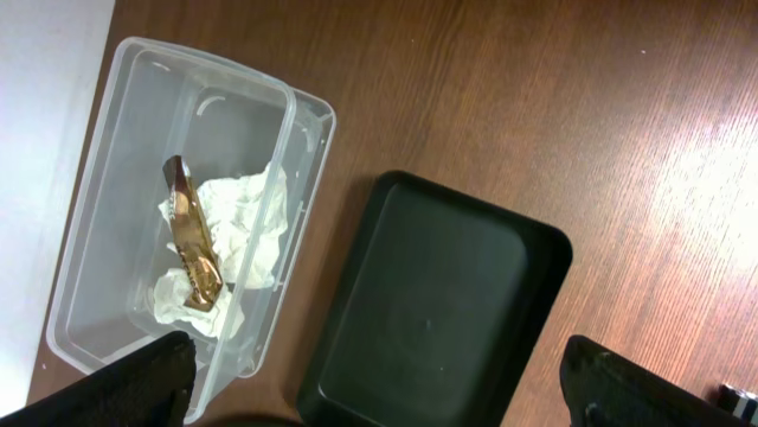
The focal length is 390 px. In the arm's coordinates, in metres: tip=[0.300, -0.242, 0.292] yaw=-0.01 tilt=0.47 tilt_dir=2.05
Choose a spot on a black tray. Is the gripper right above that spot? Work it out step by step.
Black tray: at (456, 267)
Spot straight below the gripper: (446, 243)
Offset right in the picture ≈ 0.010 m
Offset up in the picture ≈ -0.023 m
Picture right, in the arm's axes = (cos(yaw), sin(yaw)) = (cos(-0.01), sin(-0.01)) = (1.000, -0.010)
Picture up, in the arm's axes = (-sin(yaw), cos(yaw)) = (0.010, 1.000)
Move = offset right * picture right + offset up * picture up = 0.010 * (1.000, -0.010) + (-0.023) * (0.010, 1.000) = (0.010, -0.023) m
Target = tip + move = (0.300, -0.242) + (0.010, -0.023) = (0.310, -0.265) m
Distance to move = sqrt(0.010^2 + (-0.023)^2) = 0.025 m
Lined up (within 0.02 m)? 0.025 >= 0.02, so no
